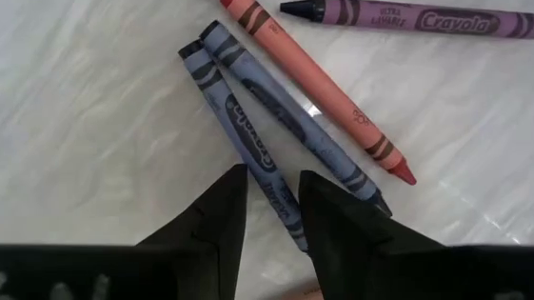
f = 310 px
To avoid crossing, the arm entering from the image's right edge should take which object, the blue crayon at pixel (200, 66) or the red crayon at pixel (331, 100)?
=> The red crayon
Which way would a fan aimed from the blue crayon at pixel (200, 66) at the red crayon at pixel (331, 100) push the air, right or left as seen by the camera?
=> Right
